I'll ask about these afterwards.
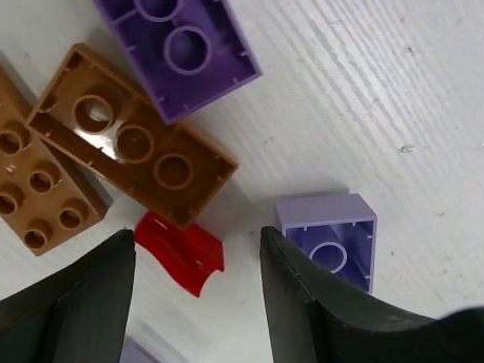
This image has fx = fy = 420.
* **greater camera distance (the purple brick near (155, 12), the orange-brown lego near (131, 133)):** The orange-brown lego.
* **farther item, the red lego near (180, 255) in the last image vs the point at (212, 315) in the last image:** The point at (212, 315) in the last image.
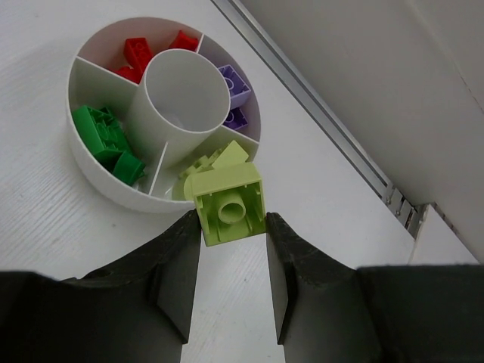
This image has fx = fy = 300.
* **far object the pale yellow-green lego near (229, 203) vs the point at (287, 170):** The point at (287, 170).
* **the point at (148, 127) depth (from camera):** 20.4 centimetres.
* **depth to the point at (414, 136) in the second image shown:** 45.5 centimetres.
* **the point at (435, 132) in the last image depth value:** 43.2 centimetres.
